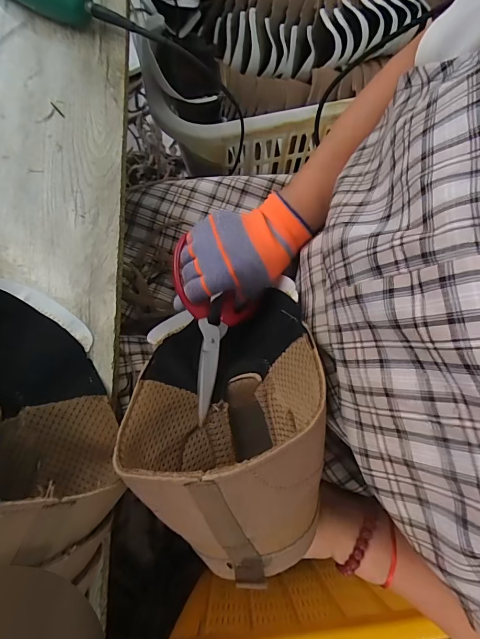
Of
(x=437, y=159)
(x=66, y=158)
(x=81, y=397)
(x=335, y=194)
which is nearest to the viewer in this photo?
(x=437, y=159)

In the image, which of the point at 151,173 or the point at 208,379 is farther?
the point at 151,173

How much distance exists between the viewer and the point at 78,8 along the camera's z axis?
423 millimetres

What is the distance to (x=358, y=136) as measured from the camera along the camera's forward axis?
345 mm

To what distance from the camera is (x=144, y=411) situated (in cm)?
31.2

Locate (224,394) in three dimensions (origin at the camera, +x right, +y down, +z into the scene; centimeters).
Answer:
(-1.5, 7.1, 35.2)

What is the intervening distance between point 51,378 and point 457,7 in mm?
416

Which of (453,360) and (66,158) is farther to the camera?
(66,158)

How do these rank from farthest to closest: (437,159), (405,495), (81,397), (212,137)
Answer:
(212,137), (81,397), (405,495), (437,159)

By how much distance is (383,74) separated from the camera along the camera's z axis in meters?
0.332

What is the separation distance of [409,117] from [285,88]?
68.1 centimetres

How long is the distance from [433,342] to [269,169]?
2.032 ft

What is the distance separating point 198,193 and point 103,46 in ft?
0.697

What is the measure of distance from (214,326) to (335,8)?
0.825 m

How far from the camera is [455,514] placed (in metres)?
0.188

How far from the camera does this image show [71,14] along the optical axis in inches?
16.84

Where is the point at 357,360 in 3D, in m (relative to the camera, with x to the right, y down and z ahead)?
(0.074, 0.025, 0.231)

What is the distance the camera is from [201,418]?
1.099 feet

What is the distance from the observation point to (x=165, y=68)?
25.49 inches

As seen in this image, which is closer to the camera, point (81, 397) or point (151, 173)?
point (81, 397)

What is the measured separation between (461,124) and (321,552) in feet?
1.001

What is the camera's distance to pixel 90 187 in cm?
38.6

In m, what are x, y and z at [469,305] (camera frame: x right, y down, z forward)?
(0.098, -0.006, 0.154)
